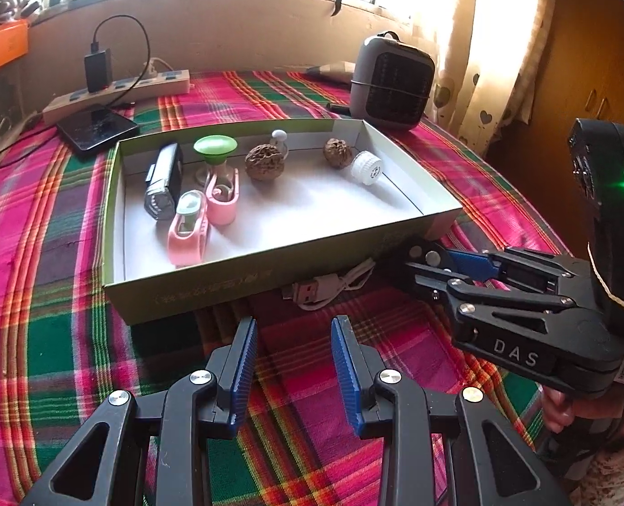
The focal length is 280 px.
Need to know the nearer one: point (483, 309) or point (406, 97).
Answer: Point (483, 309).
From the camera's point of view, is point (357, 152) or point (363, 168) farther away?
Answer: Point (357, 152).
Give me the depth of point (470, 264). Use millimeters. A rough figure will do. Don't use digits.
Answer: One hundred sixty-six millimetres.
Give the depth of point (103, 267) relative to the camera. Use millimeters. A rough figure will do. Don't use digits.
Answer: Ninety-seven millimetres.
